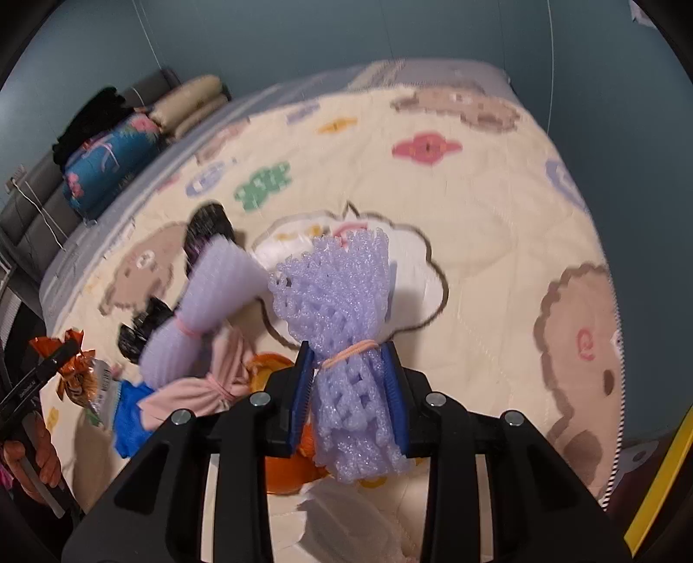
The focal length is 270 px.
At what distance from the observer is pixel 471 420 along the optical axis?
6.5 cm

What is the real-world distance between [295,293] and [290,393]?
7.1 cm

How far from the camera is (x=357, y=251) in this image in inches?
6.32

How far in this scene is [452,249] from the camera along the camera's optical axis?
198 millimetres

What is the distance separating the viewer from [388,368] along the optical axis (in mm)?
103

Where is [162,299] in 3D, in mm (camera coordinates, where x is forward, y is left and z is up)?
(276, 234, -23)

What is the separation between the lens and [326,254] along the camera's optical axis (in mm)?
161

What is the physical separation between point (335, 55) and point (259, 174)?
134.2 cm

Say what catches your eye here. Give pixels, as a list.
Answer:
- elastic band (350, 354)

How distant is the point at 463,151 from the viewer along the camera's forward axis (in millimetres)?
267

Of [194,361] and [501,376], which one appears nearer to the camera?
[501,376]

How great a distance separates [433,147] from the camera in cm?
28.5

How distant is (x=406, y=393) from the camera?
8.3 cm

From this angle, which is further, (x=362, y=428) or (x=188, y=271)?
(x=188, y=271)

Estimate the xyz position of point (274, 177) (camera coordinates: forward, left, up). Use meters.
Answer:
(0.349, 0.105, 0.147)

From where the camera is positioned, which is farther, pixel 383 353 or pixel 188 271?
pixel 188 271

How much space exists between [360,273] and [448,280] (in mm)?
73

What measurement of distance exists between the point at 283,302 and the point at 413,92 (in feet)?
1.575
